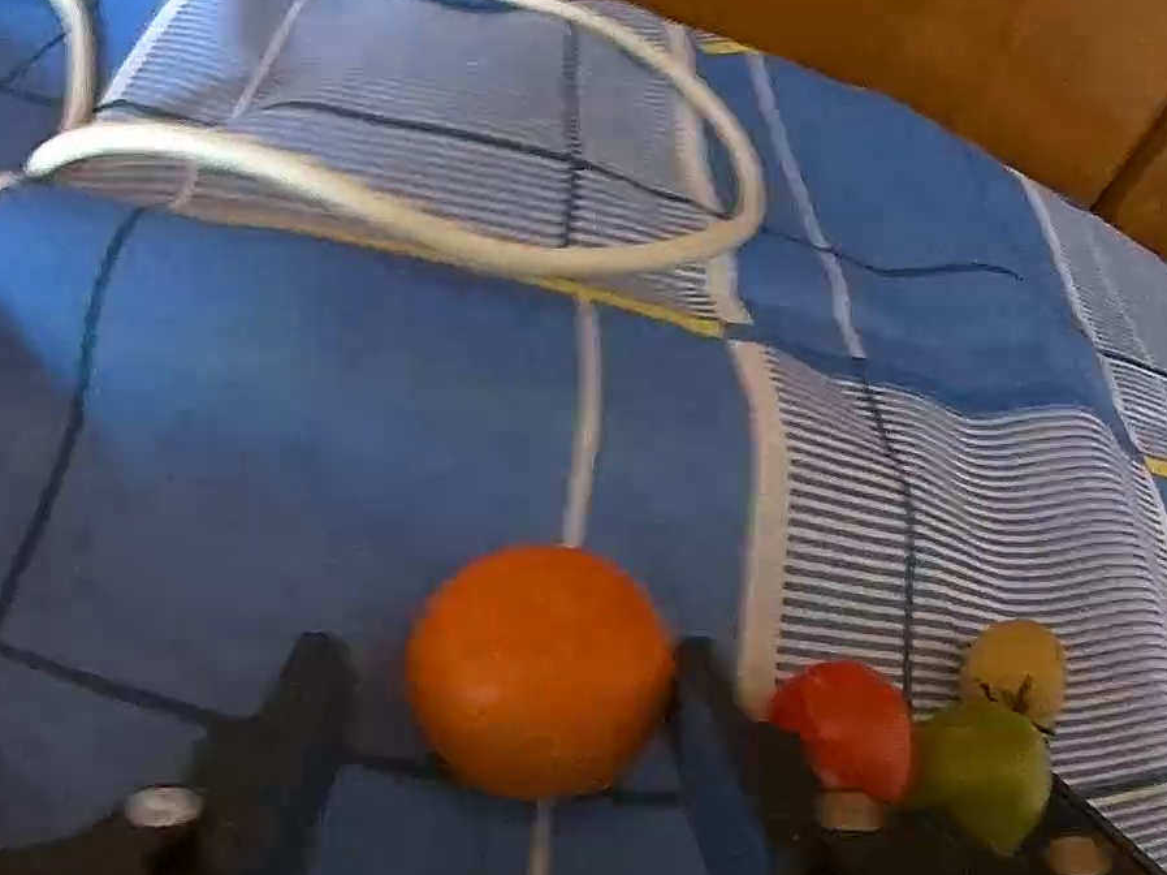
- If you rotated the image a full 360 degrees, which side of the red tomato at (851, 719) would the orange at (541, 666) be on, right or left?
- left
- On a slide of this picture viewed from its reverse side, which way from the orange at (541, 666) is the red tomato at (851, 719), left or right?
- left
